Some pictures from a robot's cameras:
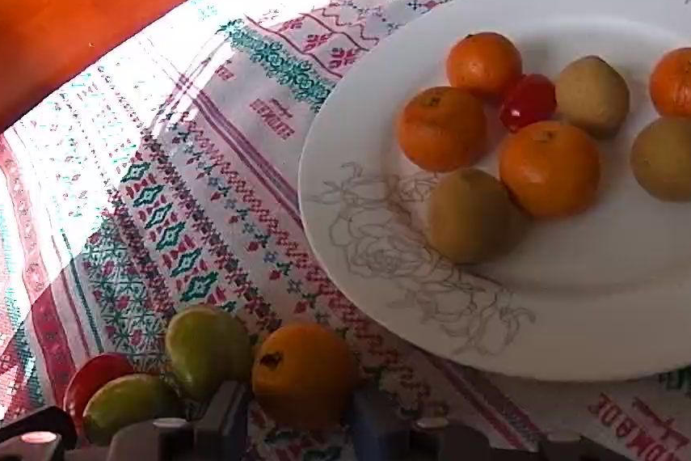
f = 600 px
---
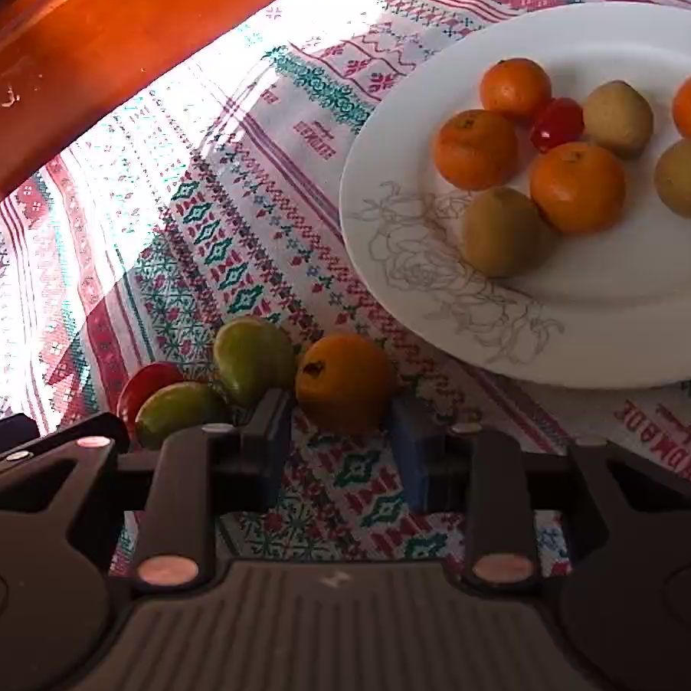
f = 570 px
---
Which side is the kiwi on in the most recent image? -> Right.
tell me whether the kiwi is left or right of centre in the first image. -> Right.
